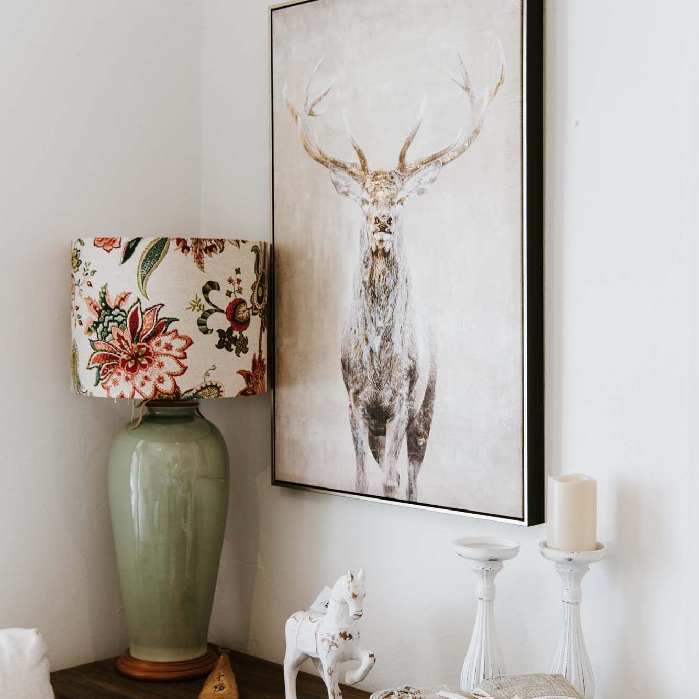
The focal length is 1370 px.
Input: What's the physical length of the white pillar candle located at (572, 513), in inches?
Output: 4.5 in
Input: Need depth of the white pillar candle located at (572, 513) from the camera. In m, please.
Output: 2.034 m
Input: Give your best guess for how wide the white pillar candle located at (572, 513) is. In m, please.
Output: 0.074 m
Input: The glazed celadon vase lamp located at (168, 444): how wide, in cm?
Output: 32.8 cm
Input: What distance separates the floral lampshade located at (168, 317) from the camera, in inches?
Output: 90.4 in
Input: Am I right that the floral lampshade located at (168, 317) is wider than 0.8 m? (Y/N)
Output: N
